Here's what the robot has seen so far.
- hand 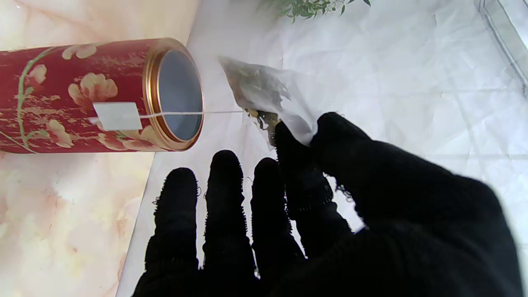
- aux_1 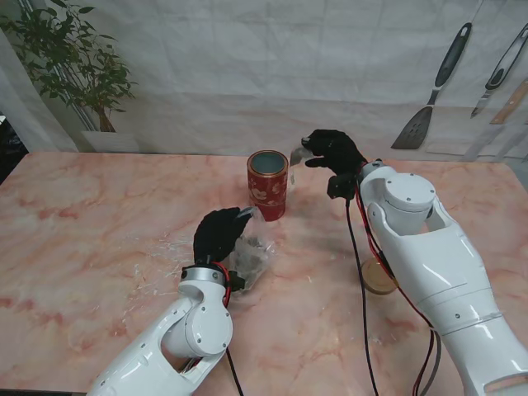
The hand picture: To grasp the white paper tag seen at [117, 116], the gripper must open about 2.2 centimeters.
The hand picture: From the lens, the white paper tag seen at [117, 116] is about 17.1 centimeters away.
